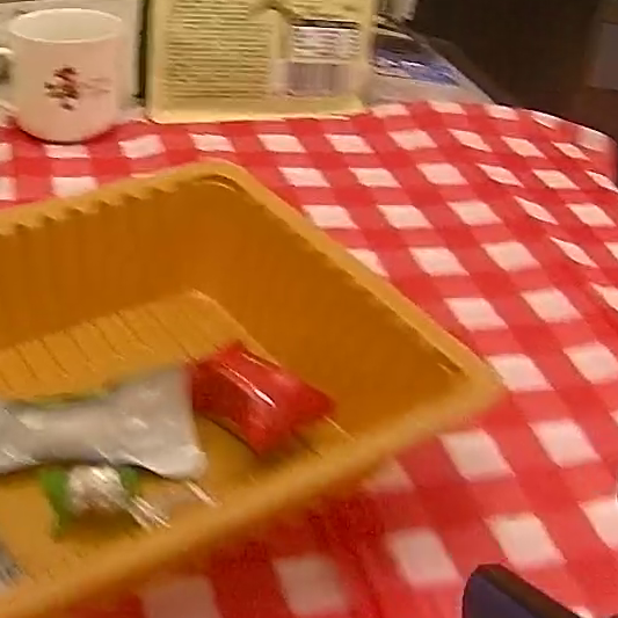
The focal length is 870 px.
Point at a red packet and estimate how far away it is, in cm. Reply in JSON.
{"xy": [266, 397], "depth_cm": 38.0}
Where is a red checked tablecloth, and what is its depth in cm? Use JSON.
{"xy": [463, 281], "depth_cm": 53.0}
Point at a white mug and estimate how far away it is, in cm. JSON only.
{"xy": [68, 78], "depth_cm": 58.5}
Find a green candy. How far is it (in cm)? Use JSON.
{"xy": [92, 492], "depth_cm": 35.1}
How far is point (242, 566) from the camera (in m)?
0.347
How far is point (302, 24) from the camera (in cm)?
66.5
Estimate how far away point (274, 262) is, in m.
0.441
